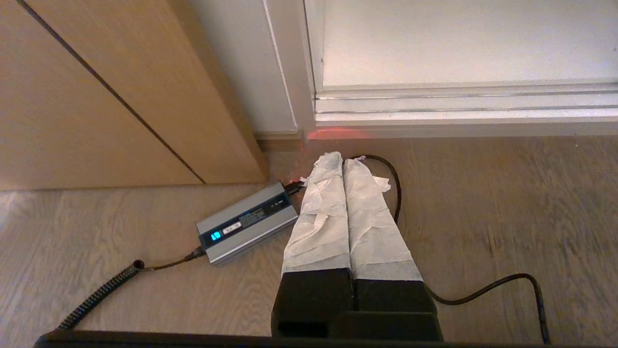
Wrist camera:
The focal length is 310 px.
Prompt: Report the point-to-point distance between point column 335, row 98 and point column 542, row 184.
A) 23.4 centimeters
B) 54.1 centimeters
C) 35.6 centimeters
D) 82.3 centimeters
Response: B) 54.1 centimeters

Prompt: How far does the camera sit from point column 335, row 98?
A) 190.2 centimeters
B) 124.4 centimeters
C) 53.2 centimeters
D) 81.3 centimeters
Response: D) 81.3 centimeters

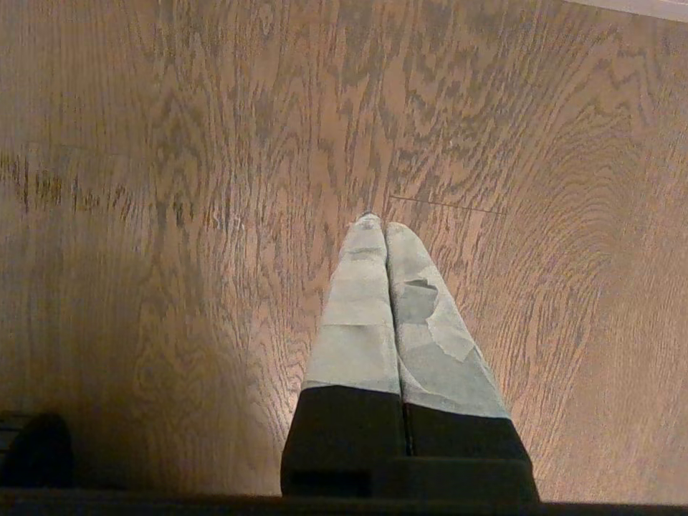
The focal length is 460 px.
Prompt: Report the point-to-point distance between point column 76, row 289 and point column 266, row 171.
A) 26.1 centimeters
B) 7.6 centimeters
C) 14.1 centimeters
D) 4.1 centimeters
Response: A) 26.1 centimeters

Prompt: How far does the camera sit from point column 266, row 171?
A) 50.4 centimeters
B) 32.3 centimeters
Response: A) 50.4 centimeters

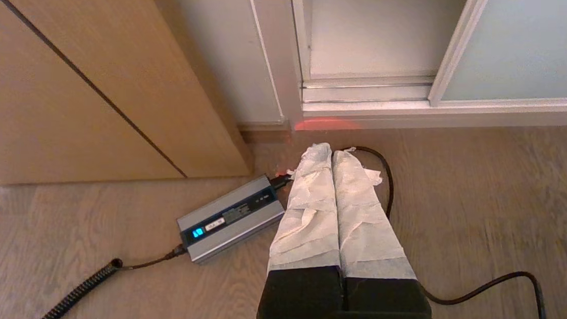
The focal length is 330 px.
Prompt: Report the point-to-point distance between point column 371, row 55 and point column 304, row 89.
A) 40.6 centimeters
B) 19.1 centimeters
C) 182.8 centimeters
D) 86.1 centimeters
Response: B) 19.1 centimeters

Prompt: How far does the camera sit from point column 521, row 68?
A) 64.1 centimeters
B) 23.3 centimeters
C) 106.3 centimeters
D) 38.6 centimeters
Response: A) 64.1 centimeters

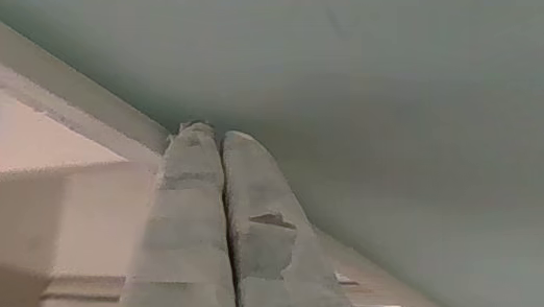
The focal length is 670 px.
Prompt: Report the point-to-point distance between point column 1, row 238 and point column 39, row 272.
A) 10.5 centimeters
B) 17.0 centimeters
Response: A) 10.5 centimeters

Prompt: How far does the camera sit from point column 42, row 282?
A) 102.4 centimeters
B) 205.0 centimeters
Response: A) 102.4 centimeters

